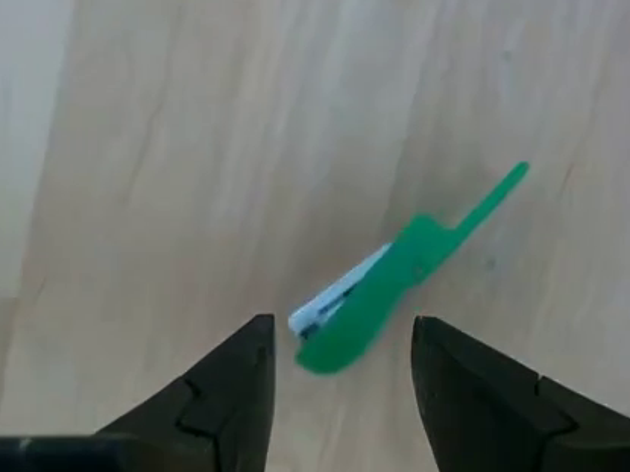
### Is the green stapler at (390, 283) within a radius of 1 cm around the gripper fingertips?
no

